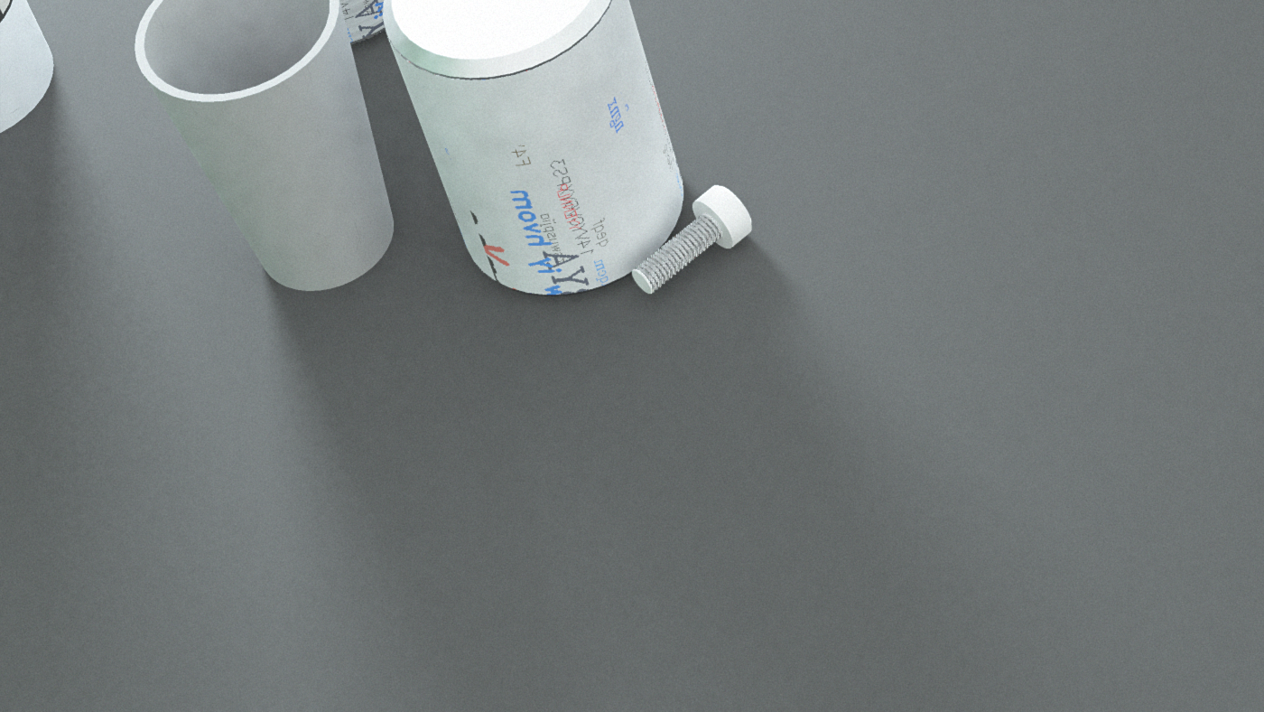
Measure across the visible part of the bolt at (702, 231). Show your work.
True size ≈ 4.2 cm
Opposite edges: (638, 285), (740, 201)
Apparent size = √((740 - 638)² + (285 - 201)²) = 132 px
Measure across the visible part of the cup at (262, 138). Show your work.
True size ≈ 5.7 cm
Opposite edges: (194, 156), (367, 113)
Apparent size = √((367 - 194)² + (156 - 113)²) = 178 px
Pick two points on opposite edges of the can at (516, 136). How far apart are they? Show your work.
True size ≈ 7.2 cm
Opposite edges: (434, 161), (656, 95)
Apparent size = √((656 - 434)² + (161 - 95)²) = 232 px
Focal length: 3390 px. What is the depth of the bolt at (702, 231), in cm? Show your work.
Depth = focal length × true size / apparent size = 3390 × 4.2 / 132 = 107.9 cm
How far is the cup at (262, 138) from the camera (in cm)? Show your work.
Depth = focal length × true size / apparent size = 3390 × 5.7 / 178 = 108.6 cm
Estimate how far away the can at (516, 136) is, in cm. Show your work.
Depth = focal length × true size / apparent size = 3390 × 7.2 / 232 = 105.2 cm
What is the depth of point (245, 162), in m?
1.065
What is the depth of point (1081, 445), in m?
1.015
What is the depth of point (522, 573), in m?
1.029
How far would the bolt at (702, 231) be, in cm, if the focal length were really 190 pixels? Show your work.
Depth = focal length × true size / apparent size = 190 × 4.2 / 132 = 6.0 cm
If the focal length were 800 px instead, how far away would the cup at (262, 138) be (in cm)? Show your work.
Depth = focal length × true size / apparent size = 800 × 5.7 / 178 = 25.6 cm
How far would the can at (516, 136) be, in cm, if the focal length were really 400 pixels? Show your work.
Depth = focal length × true size / apparent size = 400 × 7.2 / 232 = 12.4 cm
